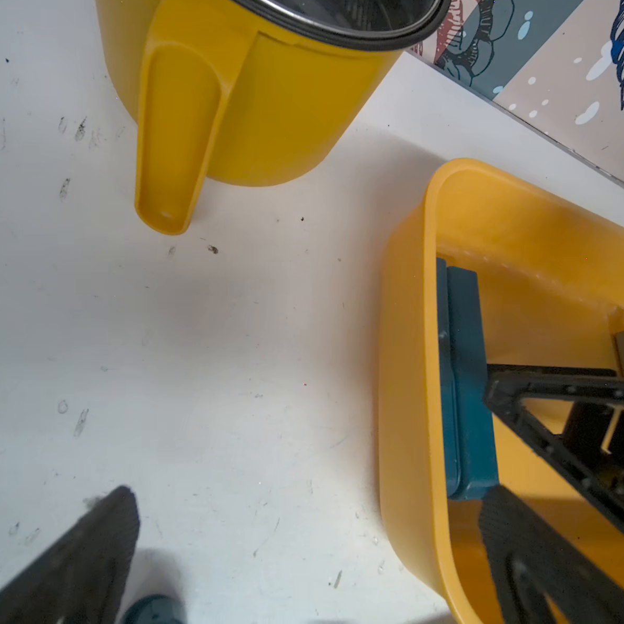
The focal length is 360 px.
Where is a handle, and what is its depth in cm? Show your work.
Pixel: (199, 41)
Opposite edges: (140, 94), (220, 123)
Apparent size = √((220 - 140)² + (123 - 94)²) = 85 px
True size ≈ 2.9 cm
Distance from the camera = focal length · true size / apparent size = 360 · 2.9 / 85 = 12.3 cm
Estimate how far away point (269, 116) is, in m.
0.17
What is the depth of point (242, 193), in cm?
23.7
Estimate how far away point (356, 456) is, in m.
0.22
